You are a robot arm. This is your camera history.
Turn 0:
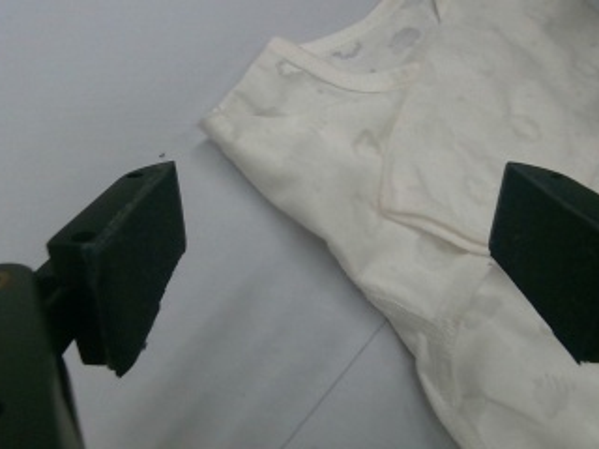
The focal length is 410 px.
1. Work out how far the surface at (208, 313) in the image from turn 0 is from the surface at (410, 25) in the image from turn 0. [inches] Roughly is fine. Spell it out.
seven inches
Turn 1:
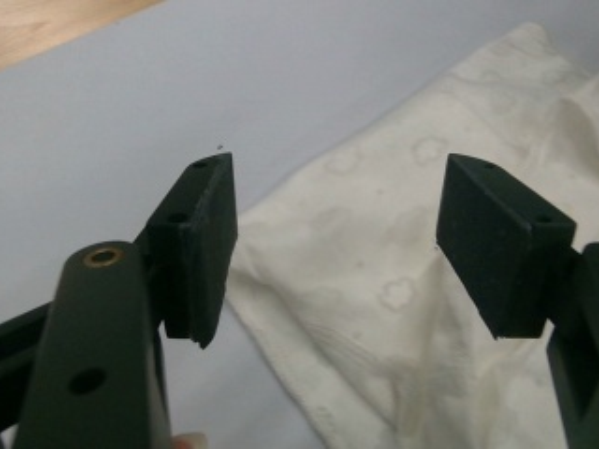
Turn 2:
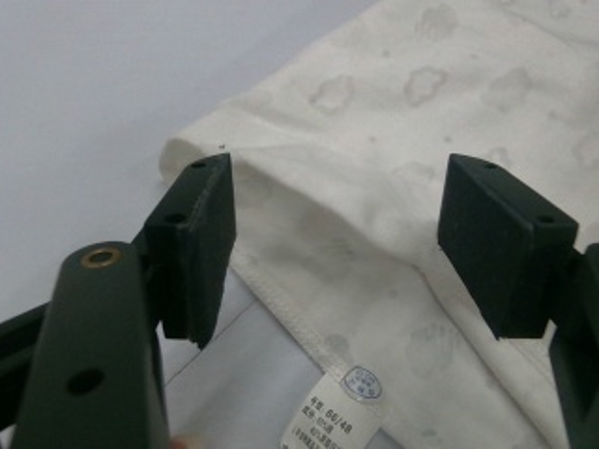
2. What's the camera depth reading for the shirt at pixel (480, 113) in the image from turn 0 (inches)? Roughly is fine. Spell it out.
eight inches
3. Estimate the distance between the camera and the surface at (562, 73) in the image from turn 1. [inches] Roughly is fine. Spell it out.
ten inches
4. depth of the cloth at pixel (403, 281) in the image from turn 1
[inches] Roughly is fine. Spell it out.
seven inches
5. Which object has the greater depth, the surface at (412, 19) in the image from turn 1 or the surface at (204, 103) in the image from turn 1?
the surface at (412, 19) in the image from turn 1
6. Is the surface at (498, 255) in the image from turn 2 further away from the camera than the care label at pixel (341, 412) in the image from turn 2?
no
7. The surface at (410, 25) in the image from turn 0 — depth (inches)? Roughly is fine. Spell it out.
nine inches
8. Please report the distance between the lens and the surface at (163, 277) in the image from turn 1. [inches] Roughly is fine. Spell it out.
three inches
